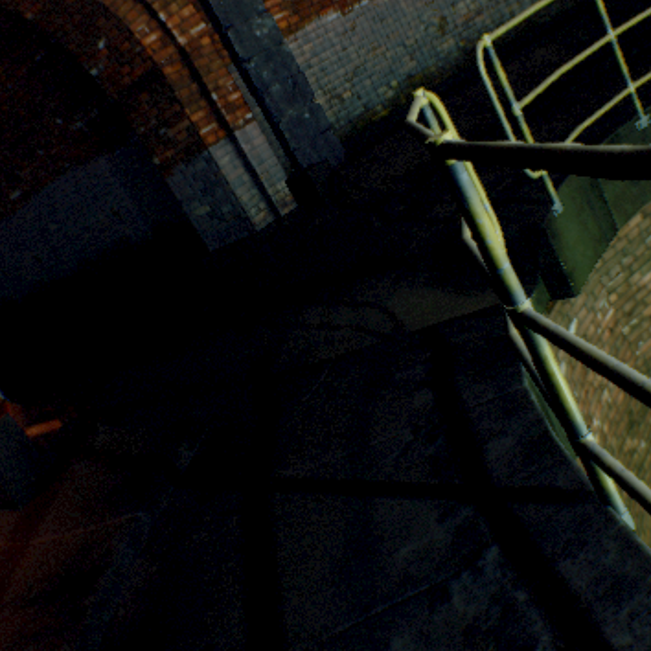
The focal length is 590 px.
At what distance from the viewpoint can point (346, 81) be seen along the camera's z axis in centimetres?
727

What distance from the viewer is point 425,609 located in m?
1.88

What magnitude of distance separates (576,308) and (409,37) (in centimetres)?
462

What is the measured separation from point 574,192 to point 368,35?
14.0ft

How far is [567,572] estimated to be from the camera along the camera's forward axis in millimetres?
1735

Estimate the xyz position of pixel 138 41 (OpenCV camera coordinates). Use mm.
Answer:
(-1952, -2990, 5860)

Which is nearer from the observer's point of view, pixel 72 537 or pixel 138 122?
pixel 72 537

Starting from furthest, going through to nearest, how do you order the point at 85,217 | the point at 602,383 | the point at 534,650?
1. the point at 85,217
2. the point at 602,383
3. the point at 534,650

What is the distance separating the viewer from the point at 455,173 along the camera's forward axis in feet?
4.70

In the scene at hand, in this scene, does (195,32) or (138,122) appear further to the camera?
(138,122)

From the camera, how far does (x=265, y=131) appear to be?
6.75 metres

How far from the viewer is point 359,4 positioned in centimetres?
718

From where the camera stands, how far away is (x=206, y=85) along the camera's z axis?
6.17 m

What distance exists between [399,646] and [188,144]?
577cm

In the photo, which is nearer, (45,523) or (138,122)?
(45,523)

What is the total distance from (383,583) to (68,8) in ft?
20.2

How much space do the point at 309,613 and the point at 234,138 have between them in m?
5.41

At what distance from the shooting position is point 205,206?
6.85m

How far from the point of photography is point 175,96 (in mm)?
6150

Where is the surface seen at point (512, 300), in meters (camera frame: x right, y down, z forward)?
(0.50, -0.08, 1.57)

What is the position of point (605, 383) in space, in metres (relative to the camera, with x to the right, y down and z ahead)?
(2.43, 0.47, 5.17)

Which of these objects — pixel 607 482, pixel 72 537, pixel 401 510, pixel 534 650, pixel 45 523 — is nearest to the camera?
pixel 534 650

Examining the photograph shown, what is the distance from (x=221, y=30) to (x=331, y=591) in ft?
19.7
